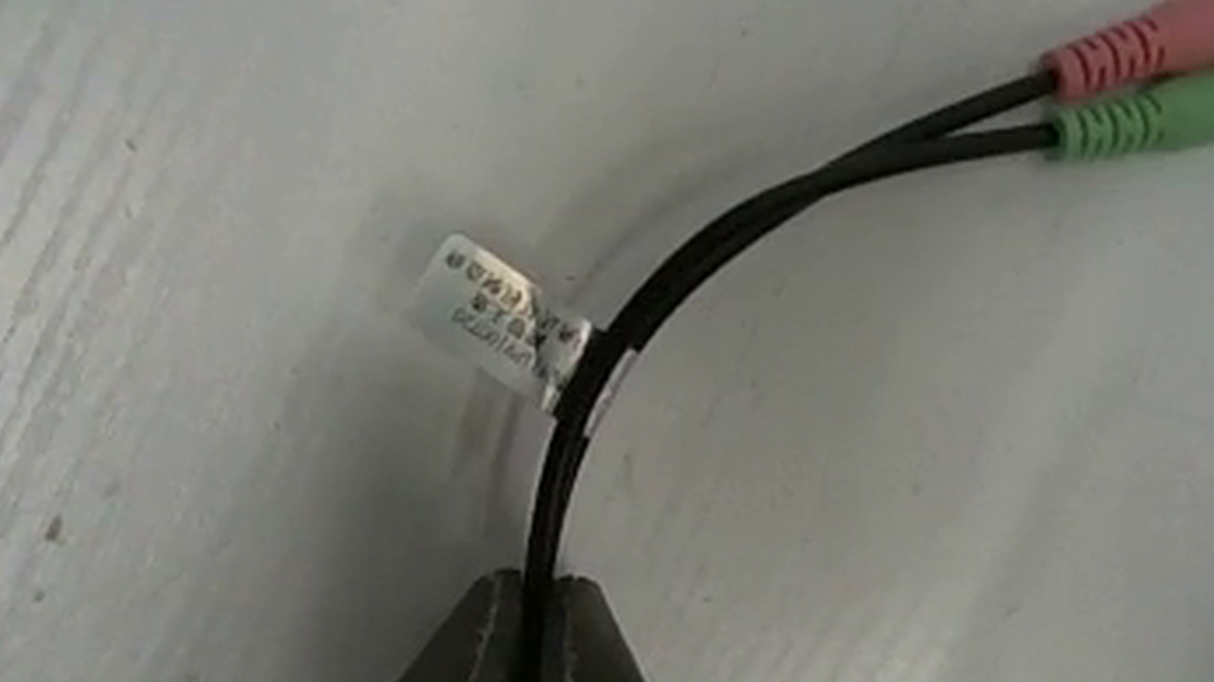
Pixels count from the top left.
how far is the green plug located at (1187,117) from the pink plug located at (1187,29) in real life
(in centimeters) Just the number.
1.0
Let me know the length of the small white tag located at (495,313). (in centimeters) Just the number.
1.9
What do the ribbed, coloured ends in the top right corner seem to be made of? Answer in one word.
Plastic
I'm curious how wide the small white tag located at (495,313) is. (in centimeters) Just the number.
1.1
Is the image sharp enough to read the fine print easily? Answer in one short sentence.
No, the image is soft and a bit blurry, so the small print is hard to read.
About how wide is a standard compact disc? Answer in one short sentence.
A standard compact disc is about 12 centimetres across.
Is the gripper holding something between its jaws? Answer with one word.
Yes
